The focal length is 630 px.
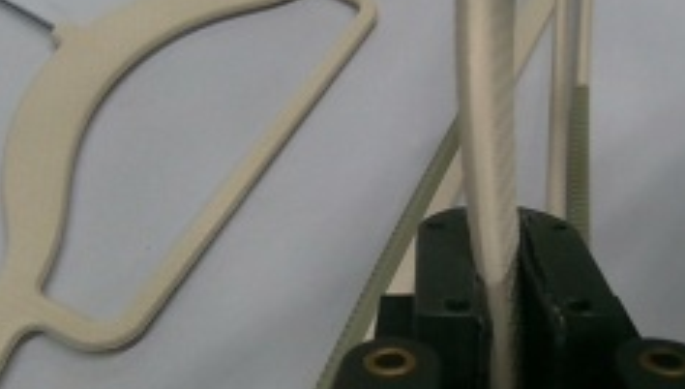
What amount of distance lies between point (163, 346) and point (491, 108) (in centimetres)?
10.6

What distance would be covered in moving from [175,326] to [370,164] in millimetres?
75

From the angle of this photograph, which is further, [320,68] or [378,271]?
[320,68]

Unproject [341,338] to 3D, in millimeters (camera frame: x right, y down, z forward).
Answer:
(0, 37, 161)

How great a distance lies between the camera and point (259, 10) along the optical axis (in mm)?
227

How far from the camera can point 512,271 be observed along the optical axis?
89 mm

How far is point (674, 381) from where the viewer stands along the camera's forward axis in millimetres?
63

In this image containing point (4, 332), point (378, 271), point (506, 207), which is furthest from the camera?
point (378, 271)

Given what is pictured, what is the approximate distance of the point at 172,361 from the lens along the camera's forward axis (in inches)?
6.08

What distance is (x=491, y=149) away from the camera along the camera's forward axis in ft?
0.286

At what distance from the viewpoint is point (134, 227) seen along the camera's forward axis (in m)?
0.173

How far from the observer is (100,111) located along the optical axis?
0.630 ft

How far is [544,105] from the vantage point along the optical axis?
0.223 metres

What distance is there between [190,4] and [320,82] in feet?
0.171

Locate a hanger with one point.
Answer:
(489, 97)

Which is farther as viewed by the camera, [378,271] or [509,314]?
[378,271]

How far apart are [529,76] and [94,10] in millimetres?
149

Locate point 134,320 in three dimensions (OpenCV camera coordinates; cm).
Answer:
(-4.9, 3.0, 15.7)
